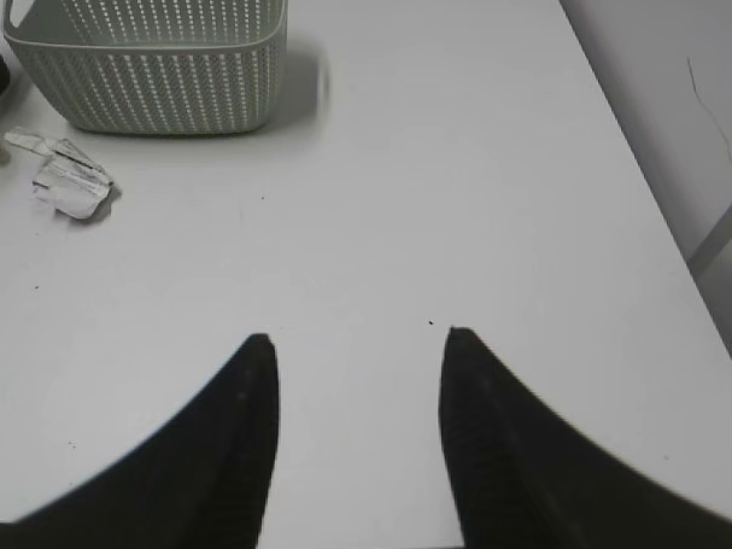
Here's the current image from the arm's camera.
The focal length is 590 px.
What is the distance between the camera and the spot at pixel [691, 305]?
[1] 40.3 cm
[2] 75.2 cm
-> 1
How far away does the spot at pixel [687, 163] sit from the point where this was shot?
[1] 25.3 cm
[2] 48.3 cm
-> 2
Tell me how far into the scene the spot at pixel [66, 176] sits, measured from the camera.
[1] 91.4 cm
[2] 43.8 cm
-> 2
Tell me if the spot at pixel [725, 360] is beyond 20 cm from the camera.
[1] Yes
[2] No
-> 1
